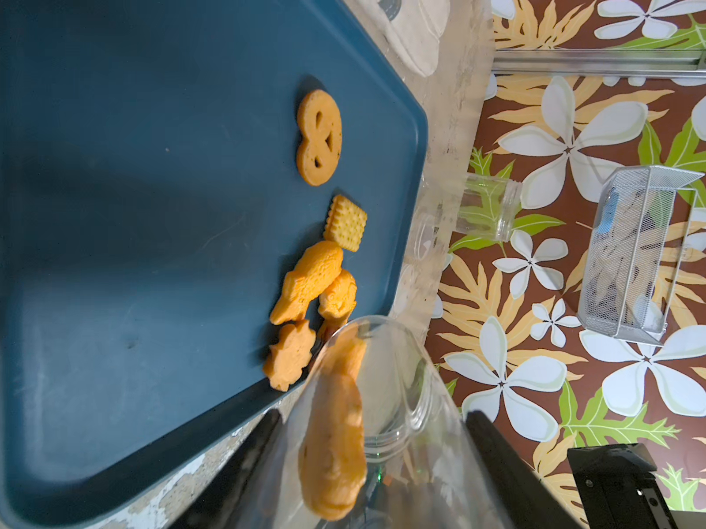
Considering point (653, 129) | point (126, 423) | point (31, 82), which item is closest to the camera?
point (31, 82)

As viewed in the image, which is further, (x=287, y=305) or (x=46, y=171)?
(x=287, y=305)

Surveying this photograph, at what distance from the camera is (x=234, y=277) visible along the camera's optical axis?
15.7 centimetres

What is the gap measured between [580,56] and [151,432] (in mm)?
815

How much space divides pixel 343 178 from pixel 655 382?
728 millimetres

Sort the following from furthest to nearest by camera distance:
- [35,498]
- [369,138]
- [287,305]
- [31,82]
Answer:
[369,138] > [287,305] > [35,498] > [31,82]

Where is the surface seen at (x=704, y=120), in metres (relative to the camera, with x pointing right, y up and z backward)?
(0.634, 0.244, -0.484)

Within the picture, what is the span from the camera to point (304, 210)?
0.190m

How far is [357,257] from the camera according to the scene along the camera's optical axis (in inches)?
10.57

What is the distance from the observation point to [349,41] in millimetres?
179

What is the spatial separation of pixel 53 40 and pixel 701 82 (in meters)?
0.850

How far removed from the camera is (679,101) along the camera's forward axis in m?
0.499

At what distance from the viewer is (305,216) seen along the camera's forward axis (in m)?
0.192

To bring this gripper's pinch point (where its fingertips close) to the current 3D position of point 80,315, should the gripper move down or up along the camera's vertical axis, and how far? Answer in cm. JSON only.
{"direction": "up", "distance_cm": 3.4}

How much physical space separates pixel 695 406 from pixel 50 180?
0.877 metres

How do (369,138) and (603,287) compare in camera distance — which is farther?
(603,287)

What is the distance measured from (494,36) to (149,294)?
0.732m

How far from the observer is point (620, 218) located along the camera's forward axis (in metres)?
0.479

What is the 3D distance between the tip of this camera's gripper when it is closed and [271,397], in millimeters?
119

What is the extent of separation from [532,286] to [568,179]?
0.743 feet

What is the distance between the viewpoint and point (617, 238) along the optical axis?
49.2 cm

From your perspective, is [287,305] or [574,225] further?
[574,225]

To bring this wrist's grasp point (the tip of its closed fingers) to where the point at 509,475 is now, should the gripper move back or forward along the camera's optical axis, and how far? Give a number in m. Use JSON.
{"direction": "back", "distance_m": 0.030}

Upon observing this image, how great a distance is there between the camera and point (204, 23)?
0.113 metres

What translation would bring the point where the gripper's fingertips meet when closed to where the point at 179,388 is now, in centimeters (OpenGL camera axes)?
(-8.8, -0.5, -5.1)

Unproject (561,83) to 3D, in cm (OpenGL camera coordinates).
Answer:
(43.9, 35.8, -58.8)

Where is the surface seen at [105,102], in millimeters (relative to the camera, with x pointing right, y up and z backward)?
(-75, 47, -96)
